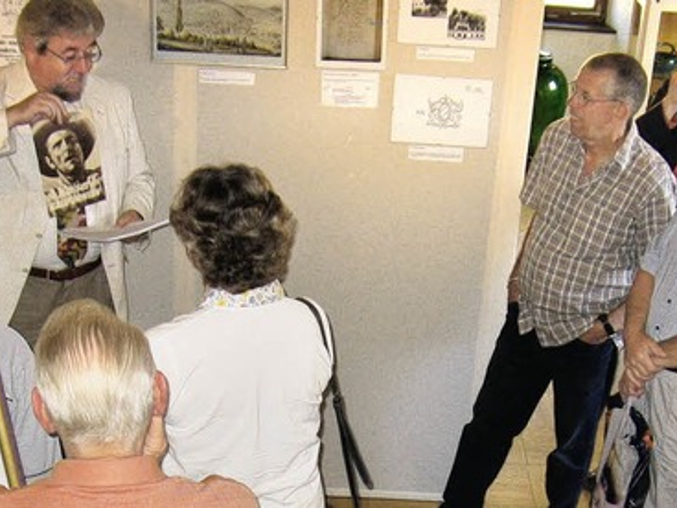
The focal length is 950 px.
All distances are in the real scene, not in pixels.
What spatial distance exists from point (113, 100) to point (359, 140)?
787mm

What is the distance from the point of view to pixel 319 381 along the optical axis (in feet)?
6.32

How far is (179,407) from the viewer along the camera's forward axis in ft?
5.84

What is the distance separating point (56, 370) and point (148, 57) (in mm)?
1796

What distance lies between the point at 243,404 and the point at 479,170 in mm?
1560

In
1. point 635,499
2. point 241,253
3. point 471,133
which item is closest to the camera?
point 241,253

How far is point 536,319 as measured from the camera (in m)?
2.96

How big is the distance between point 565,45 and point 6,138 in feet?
17.6

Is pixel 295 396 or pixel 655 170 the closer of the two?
pixel 295 396

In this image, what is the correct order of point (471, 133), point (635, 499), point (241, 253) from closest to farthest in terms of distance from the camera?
point (241, 253) < point (635, 499) < point (471, 133)

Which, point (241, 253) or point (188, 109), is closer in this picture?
point (241, 253)

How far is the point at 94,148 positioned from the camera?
2810 millimetres

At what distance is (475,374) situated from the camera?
3362mm

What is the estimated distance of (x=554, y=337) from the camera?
9.65ft

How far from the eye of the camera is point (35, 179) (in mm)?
2721

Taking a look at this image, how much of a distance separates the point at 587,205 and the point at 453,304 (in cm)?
67

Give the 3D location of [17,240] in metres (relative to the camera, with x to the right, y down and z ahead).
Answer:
(-0.90, -0.04, 2.70)

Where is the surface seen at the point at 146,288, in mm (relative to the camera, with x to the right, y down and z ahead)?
(-658, 117, 3287)

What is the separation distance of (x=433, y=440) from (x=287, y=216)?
1785 millimetres

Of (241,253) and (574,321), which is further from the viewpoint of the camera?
(574,321)

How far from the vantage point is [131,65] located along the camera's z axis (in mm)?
3031

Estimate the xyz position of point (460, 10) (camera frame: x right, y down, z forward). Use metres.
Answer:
(0.38, -0.76, 2.97)

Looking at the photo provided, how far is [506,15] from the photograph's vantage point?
2.97 meters
